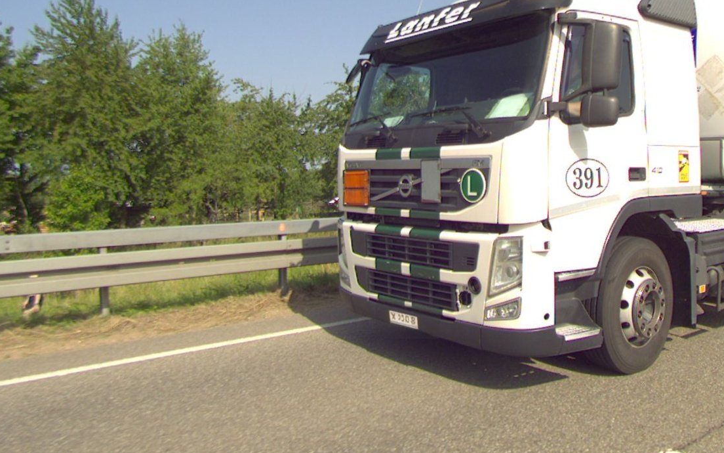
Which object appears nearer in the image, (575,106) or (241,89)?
(575,106)

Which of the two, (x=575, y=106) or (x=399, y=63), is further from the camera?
(x=399, y=63)

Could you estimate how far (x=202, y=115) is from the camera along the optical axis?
113 feet

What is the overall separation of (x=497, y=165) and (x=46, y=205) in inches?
854

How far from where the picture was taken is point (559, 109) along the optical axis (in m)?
4.35

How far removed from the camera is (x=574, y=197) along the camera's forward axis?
4302 millimetres

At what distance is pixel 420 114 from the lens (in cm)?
551

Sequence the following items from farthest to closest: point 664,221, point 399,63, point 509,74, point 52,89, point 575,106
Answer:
point 52,89 → point 509,74 → point 399,63 → point 664,221 → point 575,106

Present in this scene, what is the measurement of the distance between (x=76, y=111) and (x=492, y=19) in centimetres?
3271

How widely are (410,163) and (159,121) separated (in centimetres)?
2955

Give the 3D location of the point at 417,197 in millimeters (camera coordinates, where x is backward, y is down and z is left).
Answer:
(-5447, -231, -471)

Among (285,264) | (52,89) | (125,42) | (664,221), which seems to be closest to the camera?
(664,221)

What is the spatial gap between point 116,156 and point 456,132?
104ft

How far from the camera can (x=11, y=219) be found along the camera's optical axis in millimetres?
40464

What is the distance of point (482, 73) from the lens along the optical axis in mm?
6312

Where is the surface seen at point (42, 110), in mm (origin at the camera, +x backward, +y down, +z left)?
(-35653, -5938, 16776)

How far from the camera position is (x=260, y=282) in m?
18.6

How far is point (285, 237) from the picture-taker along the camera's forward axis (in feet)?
25.9

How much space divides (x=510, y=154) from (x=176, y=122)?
107ft

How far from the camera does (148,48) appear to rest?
3536 cm

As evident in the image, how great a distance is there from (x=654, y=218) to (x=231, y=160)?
107 ft

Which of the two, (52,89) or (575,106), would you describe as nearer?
(575,106)

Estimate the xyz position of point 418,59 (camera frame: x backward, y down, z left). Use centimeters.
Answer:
(-581, -146, -52)
